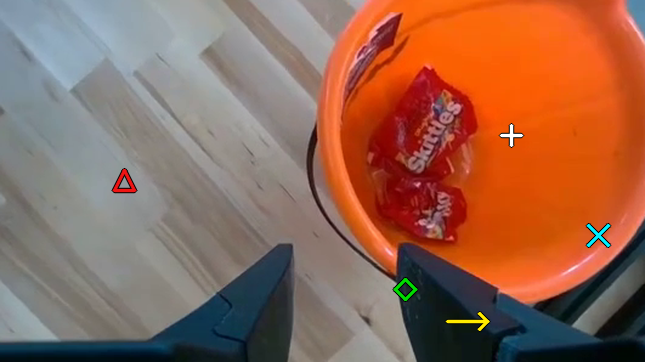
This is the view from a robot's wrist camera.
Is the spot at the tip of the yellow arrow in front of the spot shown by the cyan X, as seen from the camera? yes
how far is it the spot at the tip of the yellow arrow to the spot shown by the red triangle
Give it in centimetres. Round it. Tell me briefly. Looks like 29 centimeters.
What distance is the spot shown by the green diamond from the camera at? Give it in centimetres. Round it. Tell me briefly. The depth is 10 centimeters.
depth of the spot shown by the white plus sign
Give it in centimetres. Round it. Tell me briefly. It's roughly 28 centimeters from the lens.
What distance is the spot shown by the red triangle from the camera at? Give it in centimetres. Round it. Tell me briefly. Its depth is about 30 centimeters.
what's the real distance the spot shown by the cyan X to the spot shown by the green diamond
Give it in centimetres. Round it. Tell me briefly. Around 15 centimeters.
